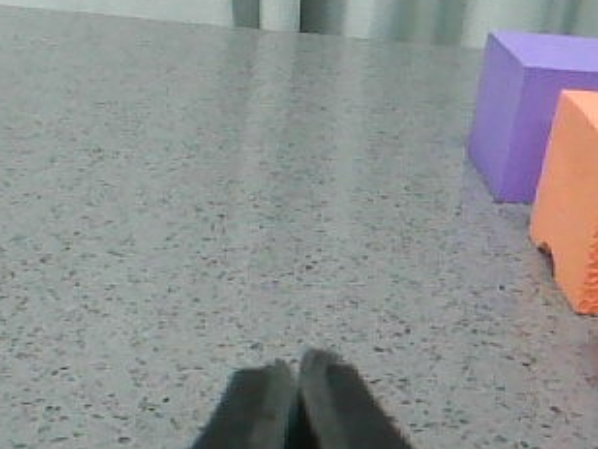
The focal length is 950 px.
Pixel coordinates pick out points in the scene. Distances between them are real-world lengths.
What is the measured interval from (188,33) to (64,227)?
292mm

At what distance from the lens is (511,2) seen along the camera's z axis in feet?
2.090

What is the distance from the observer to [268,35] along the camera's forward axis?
0.621m

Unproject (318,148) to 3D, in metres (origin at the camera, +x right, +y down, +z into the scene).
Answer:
(0.009, -0.036, 0.440)

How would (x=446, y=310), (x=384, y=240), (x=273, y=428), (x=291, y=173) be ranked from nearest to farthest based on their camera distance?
(x=273, y=428) → (x=446, y=310) → (x=384, y=240) → (x=291, y=173)

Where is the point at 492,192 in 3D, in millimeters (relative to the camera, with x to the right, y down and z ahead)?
(83, -14, 407)

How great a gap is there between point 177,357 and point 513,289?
0.126 meters

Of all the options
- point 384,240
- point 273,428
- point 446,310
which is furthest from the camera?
point 384,240

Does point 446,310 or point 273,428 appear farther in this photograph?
point 446,310

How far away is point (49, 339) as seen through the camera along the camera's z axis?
27.4cm

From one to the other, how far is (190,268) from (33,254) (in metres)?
0.053

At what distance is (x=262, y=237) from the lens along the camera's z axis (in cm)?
34.8

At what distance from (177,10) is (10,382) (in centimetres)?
41.9

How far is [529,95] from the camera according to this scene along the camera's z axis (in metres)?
0.383

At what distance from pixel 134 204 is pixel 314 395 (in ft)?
0.873

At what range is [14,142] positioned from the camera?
1.348 feet

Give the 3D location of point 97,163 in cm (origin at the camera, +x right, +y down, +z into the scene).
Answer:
(-8.5, -2.6, 39.7)

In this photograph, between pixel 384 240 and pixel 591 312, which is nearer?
pixel 591 312

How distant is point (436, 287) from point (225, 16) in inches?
14.24

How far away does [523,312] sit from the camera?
31.7 centimetres

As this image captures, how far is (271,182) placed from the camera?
1.300 feet

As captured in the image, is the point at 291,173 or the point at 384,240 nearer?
the point at 384,240

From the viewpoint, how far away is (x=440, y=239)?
363mm
